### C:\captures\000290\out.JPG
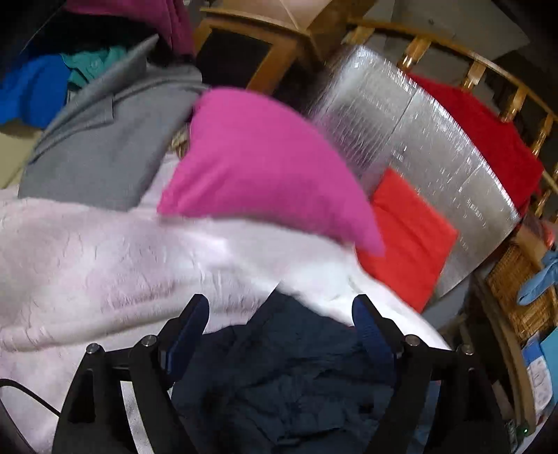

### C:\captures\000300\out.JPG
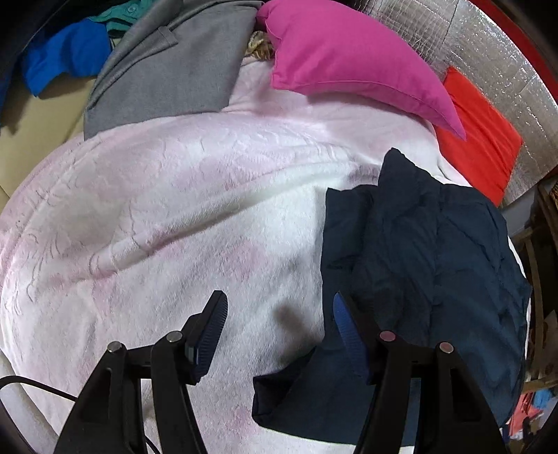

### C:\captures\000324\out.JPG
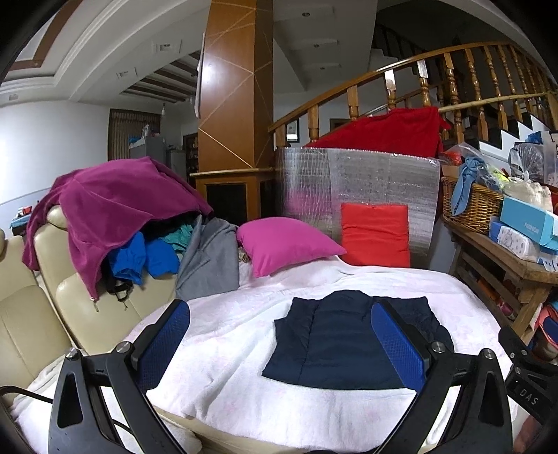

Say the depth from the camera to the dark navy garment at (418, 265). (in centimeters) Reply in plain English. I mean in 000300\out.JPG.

Somewhere near 13.6 cm.

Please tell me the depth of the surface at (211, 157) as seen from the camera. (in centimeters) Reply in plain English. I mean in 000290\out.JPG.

Depth: 22.2 cm.

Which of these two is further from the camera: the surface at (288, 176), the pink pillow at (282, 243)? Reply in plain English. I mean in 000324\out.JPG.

The surface at (288, 176) is the farther one.

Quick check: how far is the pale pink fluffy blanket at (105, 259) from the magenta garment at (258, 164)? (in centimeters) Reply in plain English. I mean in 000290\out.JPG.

22.3 cm

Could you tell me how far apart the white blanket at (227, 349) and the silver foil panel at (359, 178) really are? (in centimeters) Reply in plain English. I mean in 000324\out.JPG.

Estimated: 107.9 cm.

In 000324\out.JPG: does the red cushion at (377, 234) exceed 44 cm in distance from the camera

Yes.

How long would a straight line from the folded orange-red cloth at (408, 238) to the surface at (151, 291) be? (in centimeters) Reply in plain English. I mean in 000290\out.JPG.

It comes to 69.1 cm.

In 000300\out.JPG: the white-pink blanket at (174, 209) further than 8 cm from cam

Yes.

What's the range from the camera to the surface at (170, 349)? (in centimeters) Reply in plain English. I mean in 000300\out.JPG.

Roughly 6.3 cm from the viewpoint.

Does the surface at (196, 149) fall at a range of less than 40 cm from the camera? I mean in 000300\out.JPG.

Yes.

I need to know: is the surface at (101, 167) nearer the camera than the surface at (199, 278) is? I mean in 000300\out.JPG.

No.

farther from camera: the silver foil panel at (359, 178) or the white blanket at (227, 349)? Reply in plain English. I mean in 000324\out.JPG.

I think the silver foil panel.

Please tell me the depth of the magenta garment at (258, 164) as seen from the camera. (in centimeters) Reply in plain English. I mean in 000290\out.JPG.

Depth: 23.9 cm.

